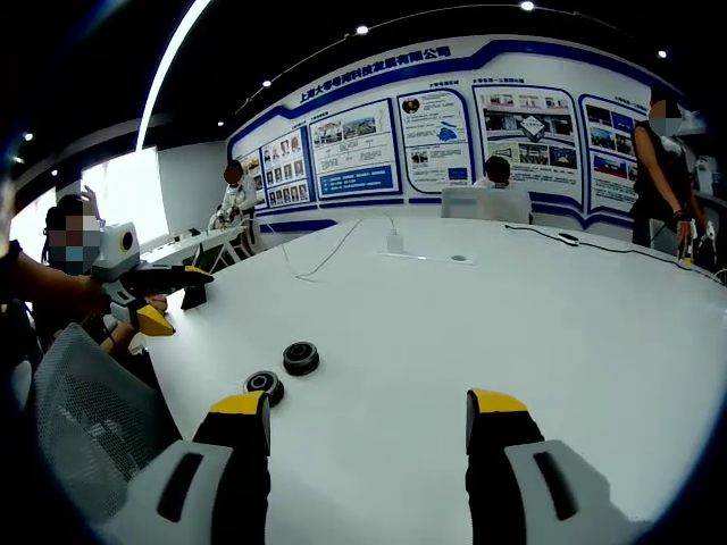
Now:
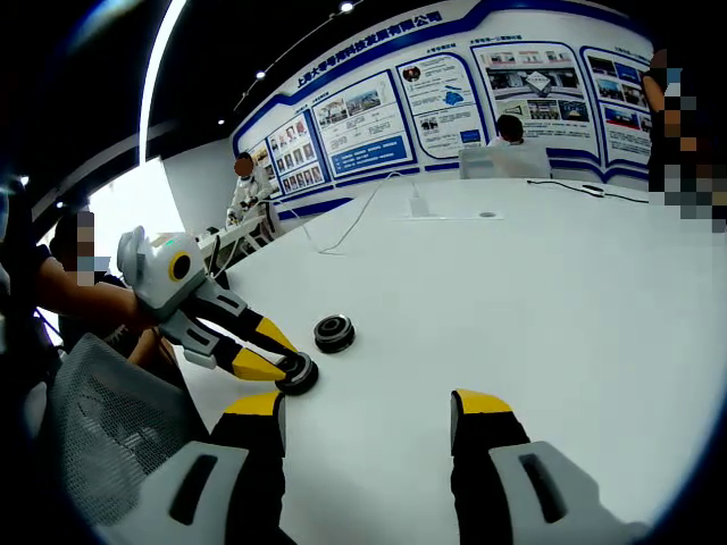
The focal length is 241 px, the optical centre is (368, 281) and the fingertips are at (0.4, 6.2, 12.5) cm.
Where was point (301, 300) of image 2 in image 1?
[273, 321]
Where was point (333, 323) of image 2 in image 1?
[300, 348]
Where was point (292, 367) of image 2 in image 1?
[261, 383]
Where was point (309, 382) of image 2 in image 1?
[276, 400]
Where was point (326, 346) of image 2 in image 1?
[293, 369]
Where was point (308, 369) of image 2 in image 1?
[275, 388]
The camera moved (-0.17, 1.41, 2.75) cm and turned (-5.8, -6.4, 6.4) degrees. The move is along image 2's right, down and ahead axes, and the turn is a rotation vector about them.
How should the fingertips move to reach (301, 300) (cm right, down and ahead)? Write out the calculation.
In image 1: (273, 321)
Lens distortion: small
Without the rotation = (273, 321) rotated by (5.8, 6.4, -6.4) degrees = (307, 304)
Parallax in x = 307 - 301 = 6 px, too small to triangulate
Depth by eye ~ 36.3 cm
Right of the camera ~ -10.4 cm
Down from the camera ~ 3.0 cm
From the fingertips = (right, down, depth) - fingertips = (-10.4, 3.0, 36.3) - (0.4, 6.2, 12.5) = (-10.8, -3.2, 23.8) cm
Between the fingers? no
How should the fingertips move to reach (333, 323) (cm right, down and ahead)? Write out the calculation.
In image 1: (300, 348)
Lens distortion: small
Without the rotation = (300, 348) rotated by (5.8, 6.4, -6.4) degrees = (336, 326)
Parallax in x = 336 - 333 = 3 px, too small to triangulate
Depth by eye ~ 25.3 cm
Right of the camera = (x - centre x) * depth / focal length = (333 - 368) * 25.3 / 241 = -3.7 cm
Down from the camera = (y - centre y) * depth / focal length = (323 - 281) * 25.3 / 241 = 4.4 cm
From the fingertips = (right, down, depth) - fingertips = (-3.7, 4.4, 25.3) - (0.4, 6.2, 12.5) = (-4.1, -1.8, 12.8) cm
Between the fingers? no
